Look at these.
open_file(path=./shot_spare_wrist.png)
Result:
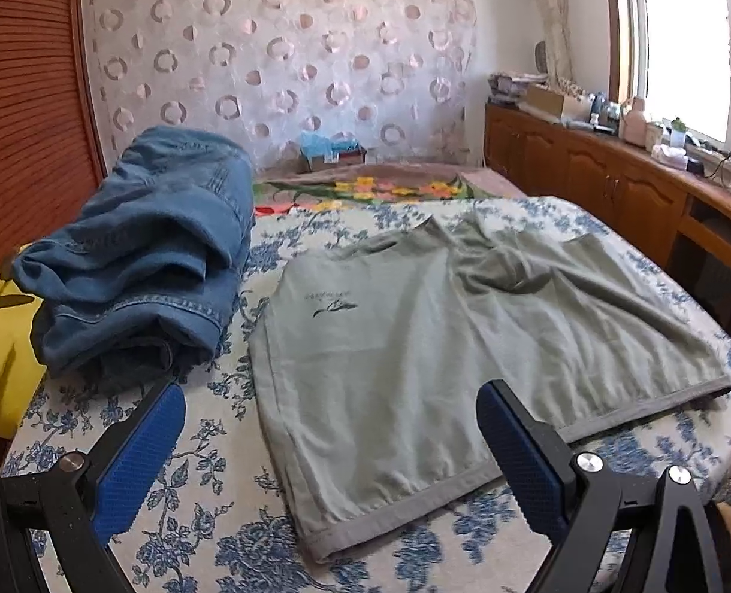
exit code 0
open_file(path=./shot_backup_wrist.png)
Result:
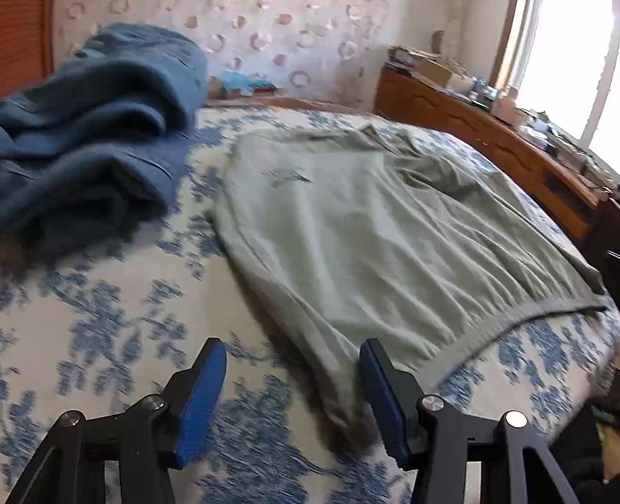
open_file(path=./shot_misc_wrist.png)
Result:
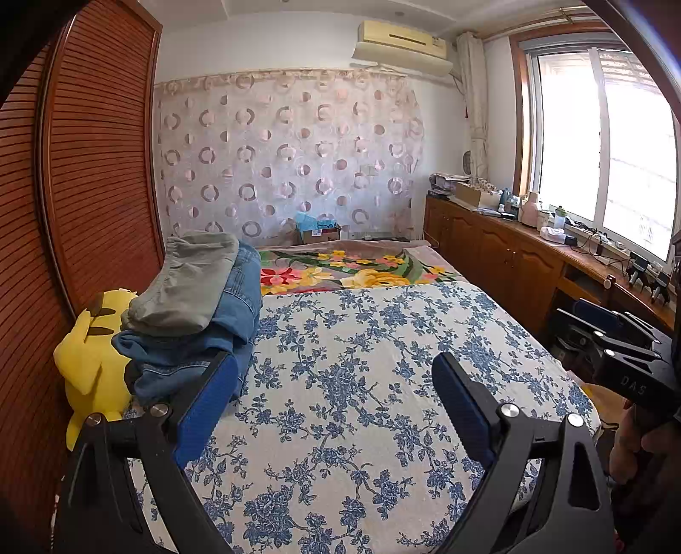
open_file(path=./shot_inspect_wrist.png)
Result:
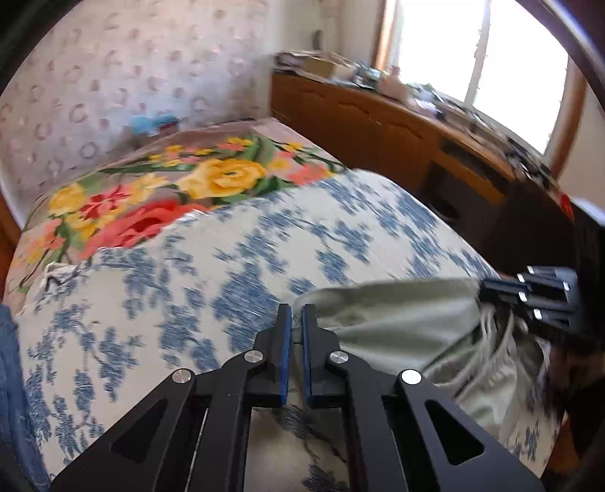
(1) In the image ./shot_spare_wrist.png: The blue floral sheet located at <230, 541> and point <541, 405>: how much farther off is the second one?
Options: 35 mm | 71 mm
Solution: 71 mm
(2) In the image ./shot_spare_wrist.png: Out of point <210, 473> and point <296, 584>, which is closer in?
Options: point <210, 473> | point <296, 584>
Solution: point <296, 584>
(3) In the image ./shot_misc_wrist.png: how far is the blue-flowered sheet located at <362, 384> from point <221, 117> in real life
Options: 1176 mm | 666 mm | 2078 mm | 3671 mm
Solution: 2078 mm
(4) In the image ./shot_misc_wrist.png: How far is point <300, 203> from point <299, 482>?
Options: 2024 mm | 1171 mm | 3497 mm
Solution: 2024 mm
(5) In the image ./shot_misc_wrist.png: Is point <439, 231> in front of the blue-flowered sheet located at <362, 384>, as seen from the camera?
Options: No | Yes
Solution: No
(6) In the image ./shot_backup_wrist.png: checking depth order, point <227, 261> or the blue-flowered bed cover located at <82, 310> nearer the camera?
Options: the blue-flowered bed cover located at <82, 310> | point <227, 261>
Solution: the blue-flowered bed cover located at <82, 310>
